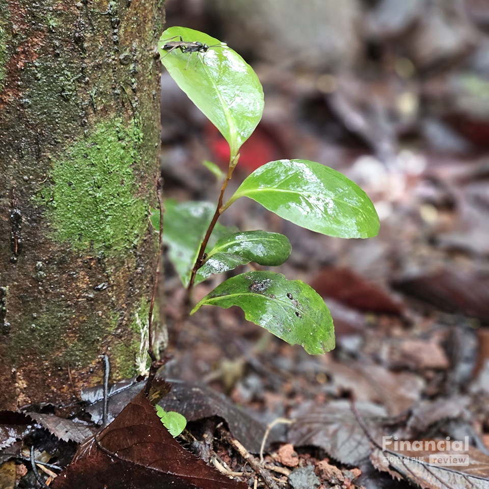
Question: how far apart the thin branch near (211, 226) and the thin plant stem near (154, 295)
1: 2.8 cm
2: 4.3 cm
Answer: 2

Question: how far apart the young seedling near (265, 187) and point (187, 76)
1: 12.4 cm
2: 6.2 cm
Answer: 2

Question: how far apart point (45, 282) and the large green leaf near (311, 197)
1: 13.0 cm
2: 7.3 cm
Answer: 1

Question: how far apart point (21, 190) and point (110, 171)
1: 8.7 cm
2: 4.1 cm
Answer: 2

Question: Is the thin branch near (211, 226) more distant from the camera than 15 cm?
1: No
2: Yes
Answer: 2

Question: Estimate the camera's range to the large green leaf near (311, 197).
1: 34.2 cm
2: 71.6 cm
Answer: 1

